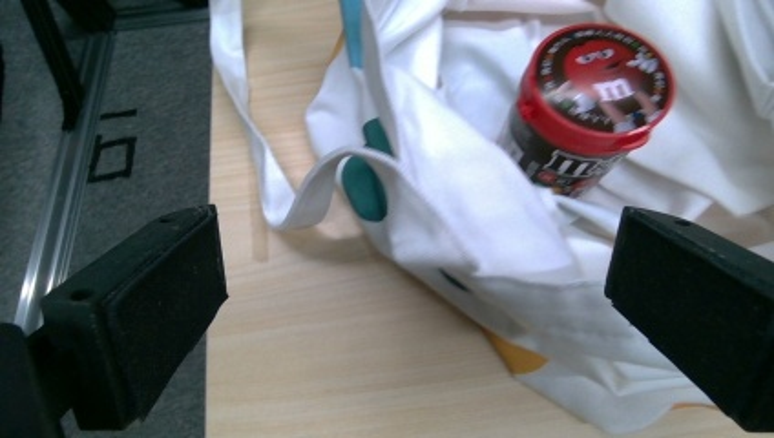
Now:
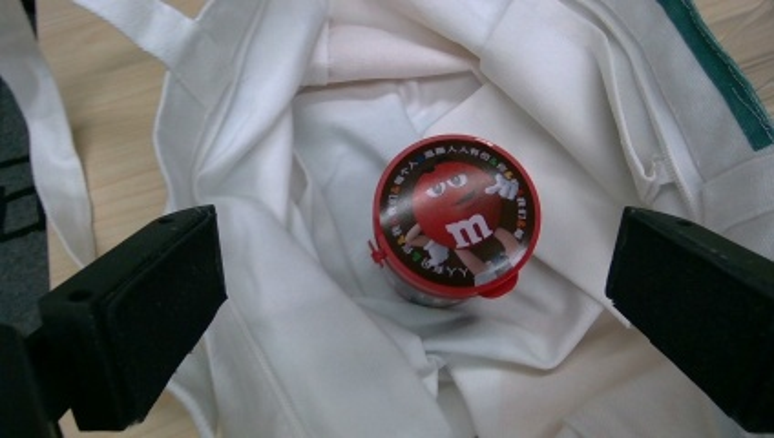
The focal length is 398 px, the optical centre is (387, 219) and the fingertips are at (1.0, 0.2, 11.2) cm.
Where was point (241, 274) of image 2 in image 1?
[404, 119]
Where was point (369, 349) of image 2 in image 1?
[513, 182]
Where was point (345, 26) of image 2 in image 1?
out of view
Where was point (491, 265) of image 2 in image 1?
[630, 118]
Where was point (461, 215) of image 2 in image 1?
[607, 77]
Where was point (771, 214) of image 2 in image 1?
out of view
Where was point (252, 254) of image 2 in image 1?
[414, 105]
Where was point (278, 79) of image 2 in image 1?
out of view
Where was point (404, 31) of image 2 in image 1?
out of view
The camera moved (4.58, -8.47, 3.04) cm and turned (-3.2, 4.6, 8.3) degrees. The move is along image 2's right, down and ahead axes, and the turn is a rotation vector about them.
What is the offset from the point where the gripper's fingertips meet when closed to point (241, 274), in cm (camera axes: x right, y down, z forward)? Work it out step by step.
Match in image 1: (404, 119)
Lens distortion: small
With the camera's turn undone = (404, 119) rotated by (3.2, -4.6, -8.3) degrees = (356, 96)
Shift in y = 96 - 274 = -178 px
Pixels from centre = 96 - 219 = -123 px
Depth = (focal length * move down - pixels from centre * move ahead) / shift = (398 * (-8.47) - (-123) * 3.04) / (-178) = (-3371.06 - (-373.92)) / (-178) = -2997.14 / (-178) = 16.8 cm
Right of the camera = (x - centre x) * depth / focal length = (241 - 387) * 16.8 / 398 = -6.2 cm
Down from the camera = (y - centre y) * depth / focal length = (274 - 219) * 16.8 / 398 = 2.3 cm
Offset = (right, down, depth) - fingertips = (-6.2, 2.3, 16.8) - (1.0, 0.2, 11.2) = (-7.2, 2.1, 5.6) cm
If I closed now, would that point be between the fingertips? no
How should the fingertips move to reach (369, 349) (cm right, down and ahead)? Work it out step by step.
Match in image 1: (513, 182)
Lens distortion: small
With the camera's turn undone = (513, 182) rotated by (3.2, -4.6, -8.3) degrees = (471, 145)
Shift in y = 145 - 349 = -204 px
Pixels from centre = 145 - 219 = -74 px
Depth = (focal length * move down - pixels from centre * move ahead) / shift = (398 * (-8.47) - (-74) * 3.04) / (-204) = (-3371.06 - (-224.96)) / (-204) = -3146.1 / (-204) = 15.4 cm
Right of the camera = (x - centre x) * depth / focal length = (369 - 387) * 15.4 / 398 = -0.7 cm
Down from the camera = (y - centre y) * depth / focal length = (349 - 219) * 15.4 / 398 = 5.0 cm
Offset = (right, down, depth) - fingertips = (-0.7, 5.0, 15.4) - (1.0, 0.2, 11.2) = (-1.7, 4.8, 4.2) cm
If I closed now, would that point be between the fingertips? no
